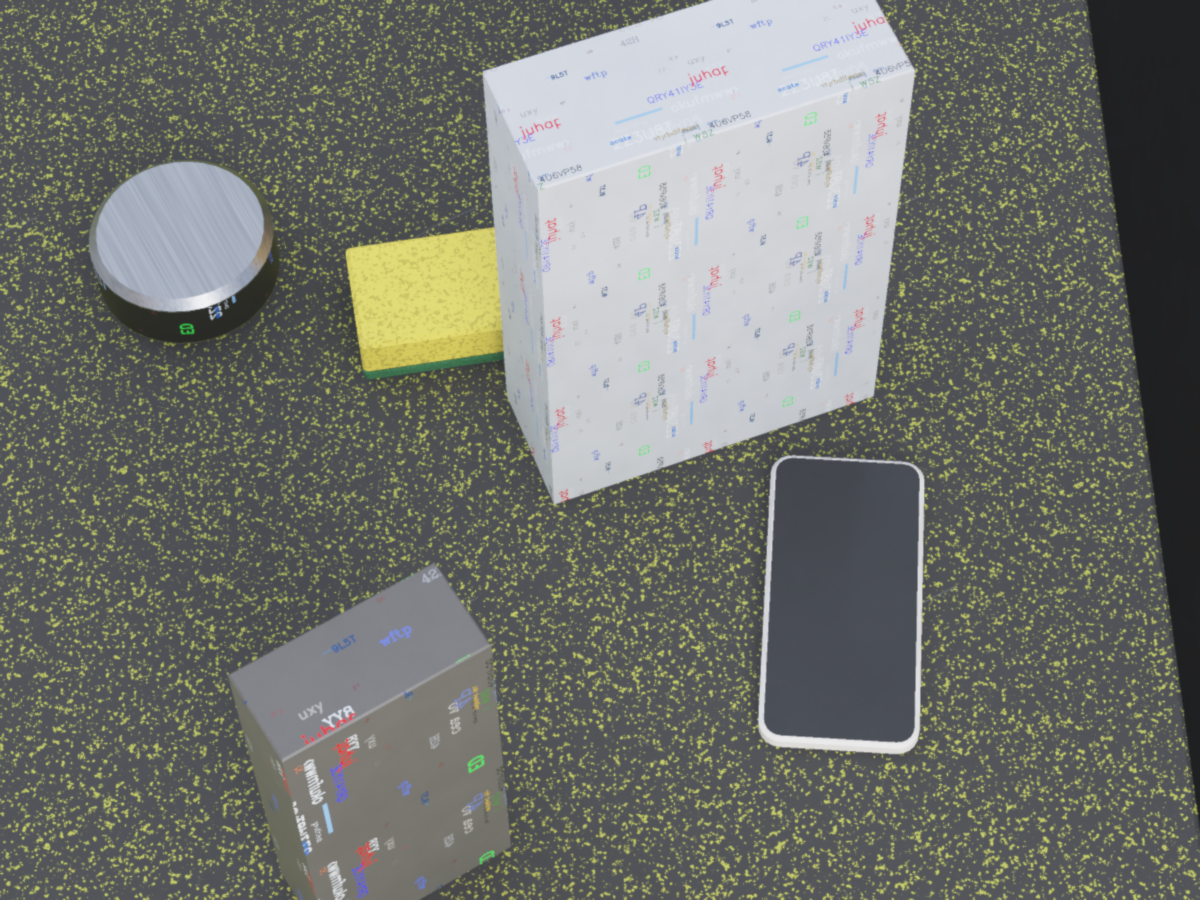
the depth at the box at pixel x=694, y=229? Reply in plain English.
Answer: I'd say 1.17 metres.
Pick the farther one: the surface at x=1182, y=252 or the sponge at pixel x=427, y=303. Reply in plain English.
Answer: I think the surface at x=1182, y=252.
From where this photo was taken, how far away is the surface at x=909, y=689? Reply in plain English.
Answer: Estimated at 1.25 metres.
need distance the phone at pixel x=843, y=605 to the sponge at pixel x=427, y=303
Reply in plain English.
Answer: The distance is about 0.24 metres.
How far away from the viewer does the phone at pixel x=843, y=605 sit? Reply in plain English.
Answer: 1.27 metres.
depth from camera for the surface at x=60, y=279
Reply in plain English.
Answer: It's roughly 1.38 metres from the lens.
